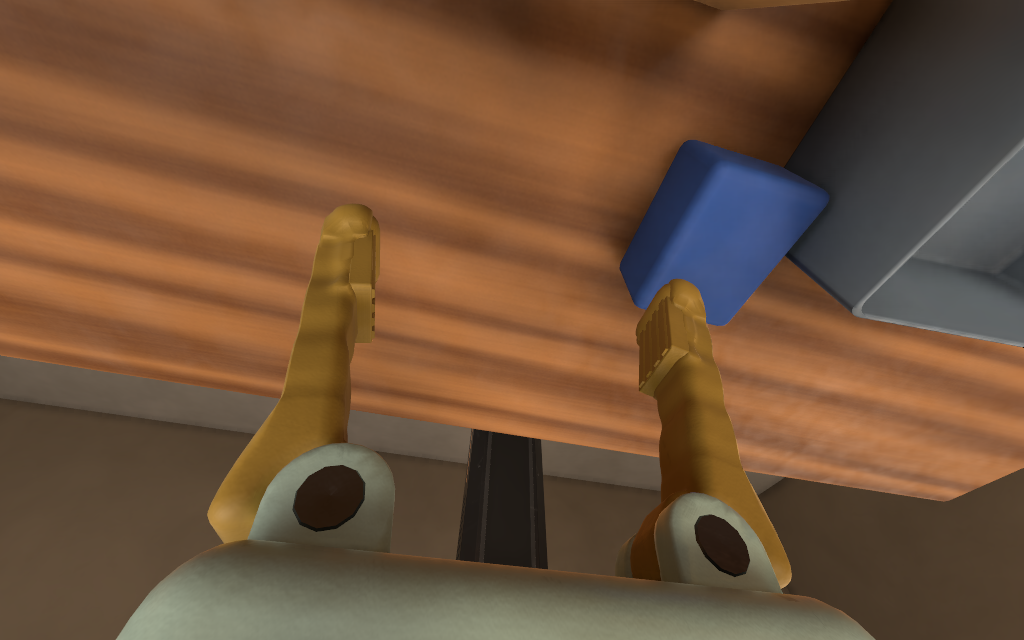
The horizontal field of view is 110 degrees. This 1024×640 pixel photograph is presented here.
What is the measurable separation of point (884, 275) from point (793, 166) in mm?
73

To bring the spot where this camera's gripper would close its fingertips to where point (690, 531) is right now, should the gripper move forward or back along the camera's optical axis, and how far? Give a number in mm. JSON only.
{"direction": "back", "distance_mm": 73}

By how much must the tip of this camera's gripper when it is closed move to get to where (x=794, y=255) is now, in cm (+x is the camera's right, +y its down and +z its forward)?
(12.4, -1.3, 2.7)

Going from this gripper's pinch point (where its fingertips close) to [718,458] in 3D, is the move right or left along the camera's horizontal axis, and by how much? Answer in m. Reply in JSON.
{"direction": "right", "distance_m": 0.042}

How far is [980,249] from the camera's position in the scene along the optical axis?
201 millimetres

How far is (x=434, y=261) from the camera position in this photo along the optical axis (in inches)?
8.45

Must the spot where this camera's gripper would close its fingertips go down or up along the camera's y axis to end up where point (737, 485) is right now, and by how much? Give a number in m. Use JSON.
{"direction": "down", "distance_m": 0.051}

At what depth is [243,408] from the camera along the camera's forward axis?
149.5 cm

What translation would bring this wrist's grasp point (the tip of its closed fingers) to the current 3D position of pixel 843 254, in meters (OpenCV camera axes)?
(0.126, -0.009, 0.005)

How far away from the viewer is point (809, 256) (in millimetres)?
154

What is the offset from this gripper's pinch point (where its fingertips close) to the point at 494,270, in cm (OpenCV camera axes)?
(-1.4, -1.4, 8.3)

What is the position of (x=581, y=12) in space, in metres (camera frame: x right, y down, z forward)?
(0.028, -0.122, 0.142)

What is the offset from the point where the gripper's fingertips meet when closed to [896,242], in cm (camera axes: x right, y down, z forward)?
(12.8, -1.0, -1.2)

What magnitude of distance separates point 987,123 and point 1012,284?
0.576ft

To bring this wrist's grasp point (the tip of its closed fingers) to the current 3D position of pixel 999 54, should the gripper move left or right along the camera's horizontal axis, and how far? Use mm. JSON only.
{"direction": "right", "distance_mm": 139}

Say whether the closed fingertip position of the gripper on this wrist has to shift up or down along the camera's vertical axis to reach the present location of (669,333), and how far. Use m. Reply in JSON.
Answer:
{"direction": "down", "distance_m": 0.021}

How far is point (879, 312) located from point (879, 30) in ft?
0.362

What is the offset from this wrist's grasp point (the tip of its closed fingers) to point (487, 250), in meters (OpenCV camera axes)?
(-0.017, -0.024, 0.075)

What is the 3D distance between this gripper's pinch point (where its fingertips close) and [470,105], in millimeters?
89

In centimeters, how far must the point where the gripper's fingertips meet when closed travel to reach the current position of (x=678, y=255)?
7.9
